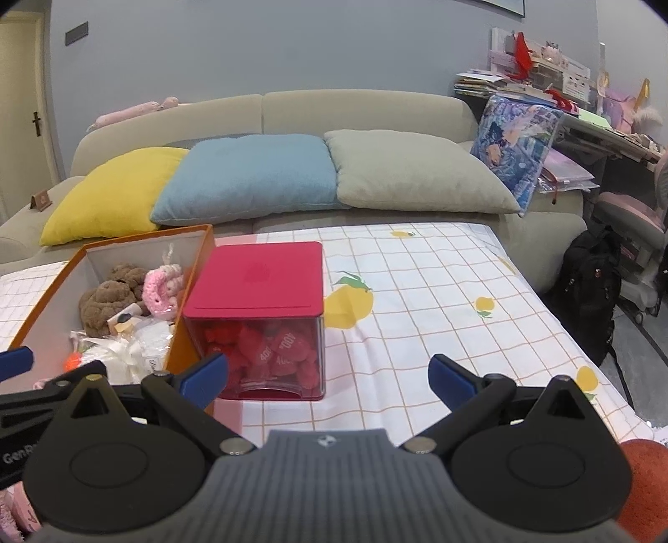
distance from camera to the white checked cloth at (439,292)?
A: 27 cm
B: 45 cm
B
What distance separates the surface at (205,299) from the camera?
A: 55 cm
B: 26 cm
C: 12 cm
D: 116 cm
B
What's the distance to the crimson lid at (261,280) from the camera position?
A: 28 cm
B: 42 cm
A
